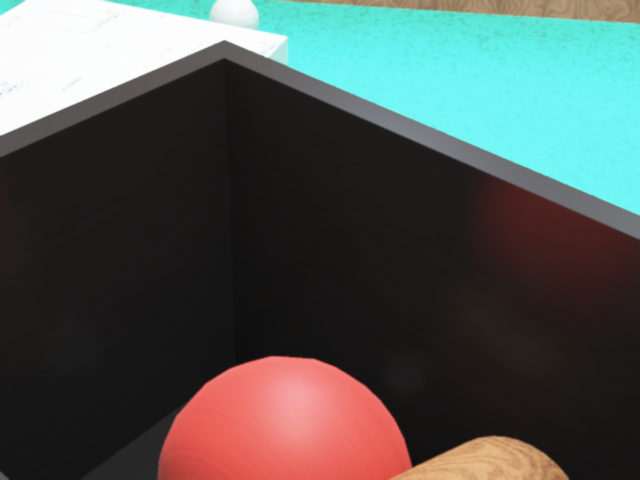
(1) When you look at this picture and think about how far things are from the camera, which would you say is nearer, the point at 589,28 or the point at 408,211?
A. the point at 408,211
B. the point at 589,28
Solution: A.
(2) Estimate depth: the point at 228,239.
A. 42.3 cm
B. 21.2 cm
Solution: A.
(3) Please compute the straight-line distance between the point at 228,239 and the point at 589,28.
A. 29.8 cm
B. 51.3 cm
Solution: B.
